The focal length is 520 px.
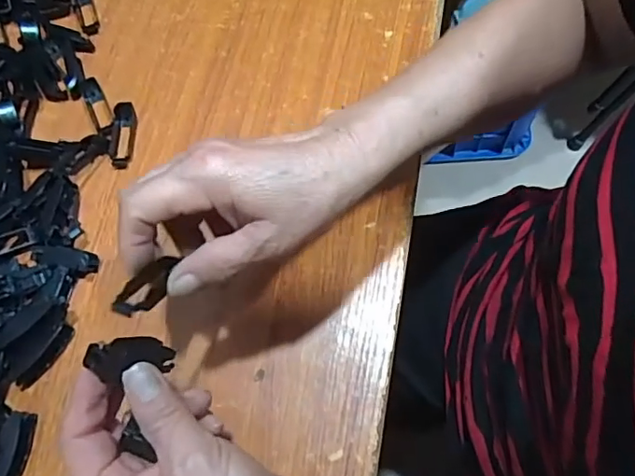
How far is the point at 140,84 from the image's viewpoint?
0.458 m

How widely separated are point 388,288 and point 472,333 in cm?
9.8

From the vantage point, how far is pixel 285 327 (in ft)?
1.205

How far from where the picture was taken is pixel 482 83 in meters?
0.310

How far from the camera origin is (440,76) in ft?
1.011

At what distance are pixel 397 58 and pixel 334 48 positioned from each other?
0.055 m

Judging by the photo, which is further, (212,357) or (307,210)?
(212,357)

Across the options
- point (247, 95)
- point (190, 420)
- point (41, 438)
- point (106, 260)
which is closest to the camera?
point (190, 420)

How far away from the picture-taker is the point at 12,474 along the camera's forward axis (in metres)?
0.335

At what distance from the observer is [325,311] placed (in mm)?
372

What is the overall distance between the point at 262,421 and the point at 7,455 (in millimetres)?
165

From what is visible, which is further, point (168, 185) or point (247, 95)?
point (247, 95)

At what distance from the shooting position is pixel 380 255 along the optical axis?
0.384 metres

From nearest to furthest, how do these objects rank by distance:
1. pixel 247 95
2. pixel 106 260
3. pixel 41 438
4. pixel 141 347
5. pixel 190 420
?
pixel 190 420
pixel 141 347
pixel 41 438
pixel 106 260
pixel 247 95

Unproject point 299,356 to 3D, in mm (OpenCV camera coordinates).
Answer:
(-12, 81, 359)

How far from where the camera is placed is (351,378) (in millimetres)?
349

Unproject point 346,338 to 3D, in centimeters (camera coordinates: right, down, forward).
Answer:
(2.0, 6.9, 36.1)

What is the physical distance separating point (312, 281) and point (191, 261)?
0.395ft

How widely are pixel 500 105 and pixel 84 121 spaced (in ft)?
1.112

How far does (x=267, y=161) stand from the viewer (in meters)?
0.261

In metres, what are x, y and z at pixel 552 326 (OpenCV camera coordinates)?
(0.132, 0.050, 0.295)

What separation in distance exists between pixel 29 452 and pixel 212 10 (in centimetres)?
38.8
